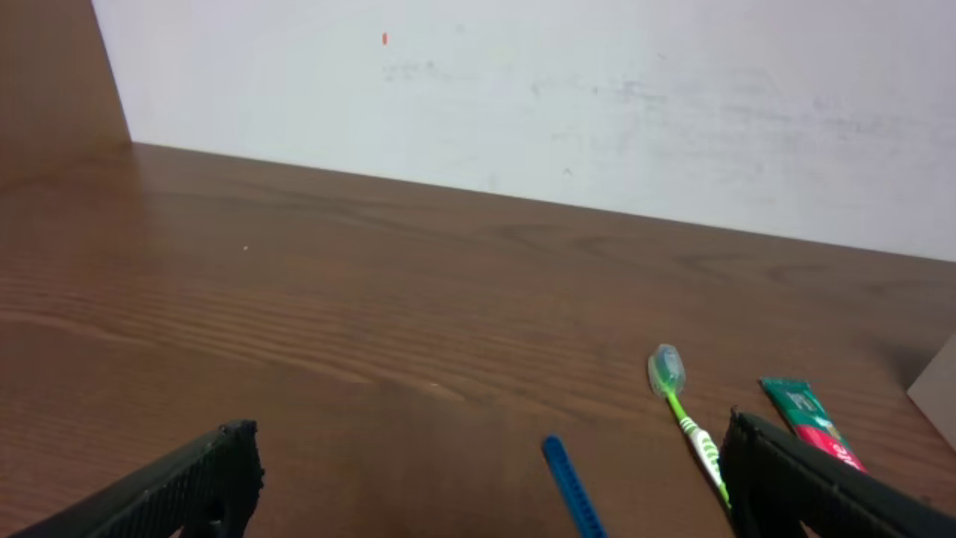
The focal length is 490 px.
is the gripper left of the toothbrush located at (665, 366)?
yep
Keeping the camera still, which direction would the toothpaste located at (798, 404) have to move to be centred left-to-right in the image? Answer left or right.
left
